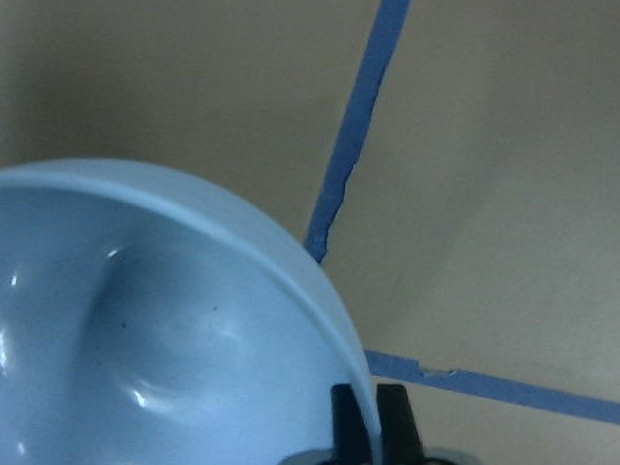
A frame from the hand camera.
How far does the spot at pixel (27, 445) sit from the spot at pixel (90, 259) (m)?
0.055
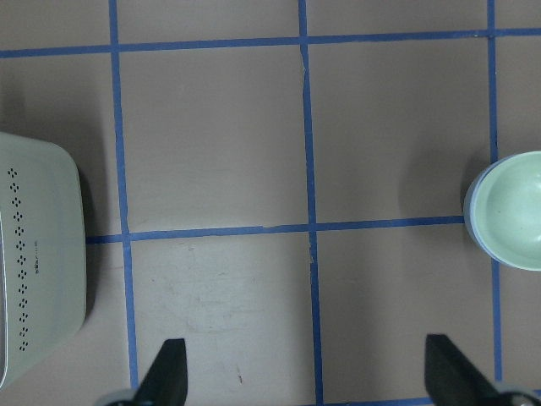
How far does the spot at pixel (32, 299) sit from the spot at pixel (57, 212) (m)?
0.096
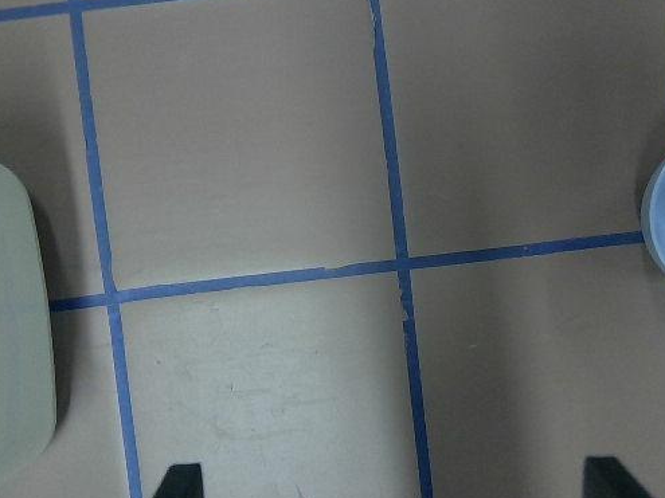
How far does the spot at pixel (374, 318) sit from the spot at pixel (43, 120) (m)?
0.311
